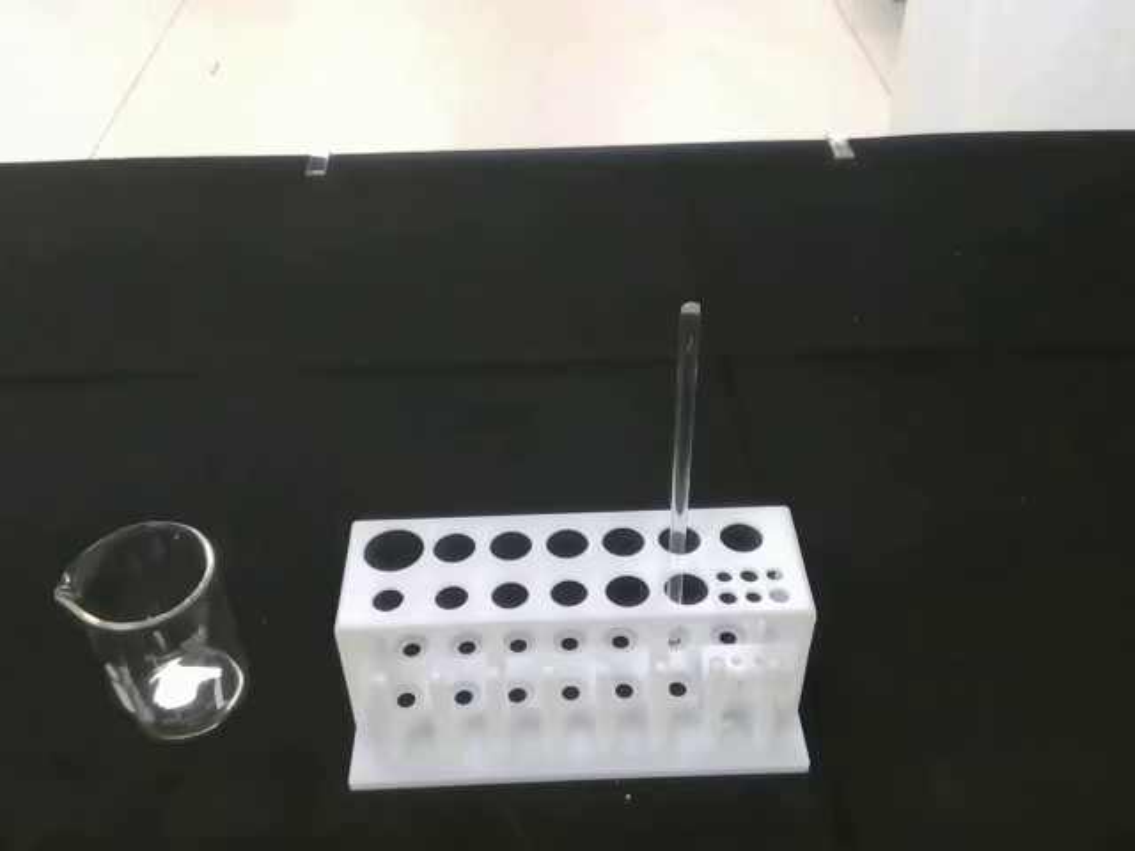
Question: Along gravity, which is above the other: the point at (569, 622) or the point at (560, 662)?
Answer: The point at (569, 622).

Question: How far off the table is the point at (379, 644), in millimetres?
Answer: 76mm.

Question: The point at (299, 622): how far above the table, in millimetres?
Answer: 0mm.

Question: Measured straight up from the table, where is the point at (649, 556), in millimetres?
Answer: 92mm.

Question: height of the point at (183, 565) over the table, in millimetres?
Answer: 77mm.

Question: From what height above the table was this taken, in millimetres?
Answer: 496mm.

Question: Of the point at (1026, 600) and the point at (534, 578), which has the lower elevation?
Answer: The point at (1026, 600).

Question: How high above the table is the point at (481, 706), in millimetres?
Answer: 30mm.

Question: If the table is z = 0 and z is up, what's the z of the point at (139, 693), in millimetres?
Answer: 42mm.

